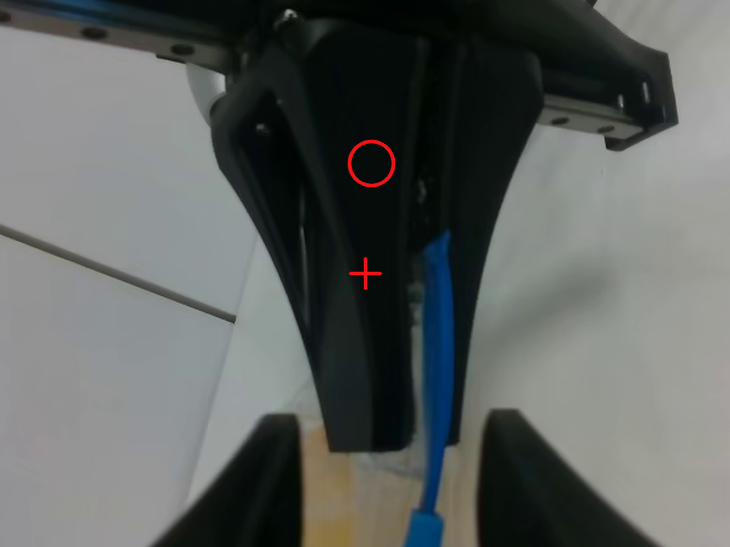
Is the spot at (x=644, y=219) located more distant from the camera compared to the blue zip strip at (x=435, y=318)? yes
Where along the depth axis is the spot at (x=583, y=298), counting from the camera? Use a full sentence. Looking through the camera, the spot at (x=583, y=298) is about 27.2 centimeters away.
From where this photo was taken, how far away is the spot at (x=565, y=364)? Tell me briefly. The depth at the spot at (x=565, y=364) is 26.3 centimeters.
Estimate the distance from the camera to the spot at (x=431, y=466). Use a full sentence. The spot at (x=431, y=466) has a depth from the camera of 11.5 centimeters.
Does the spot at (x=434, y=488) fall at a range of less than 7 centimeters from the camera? no
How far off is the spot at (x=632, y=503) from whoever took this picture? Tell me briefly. The spot at (x=632, y=503) sits 9.0 centimeters from the camera.
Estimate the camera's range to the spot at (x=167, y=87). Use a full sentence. Relative to the camera, the spot at (x=167, y=87) sits at a depth of 60.9 centimeters.
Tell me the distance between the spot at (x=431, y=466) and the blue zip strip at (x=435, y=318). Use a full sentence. The straight-line distance between the spot at (x=431, y=466) and the blue zip strip at (x=435, y=318) is 2.3 centimeters.
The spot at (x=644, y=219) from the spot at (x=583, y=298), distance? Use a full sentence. The estimated distance from the spot at (x=583, y=298) to the spot at (x=644, y=219) is 3.5 centimeters.
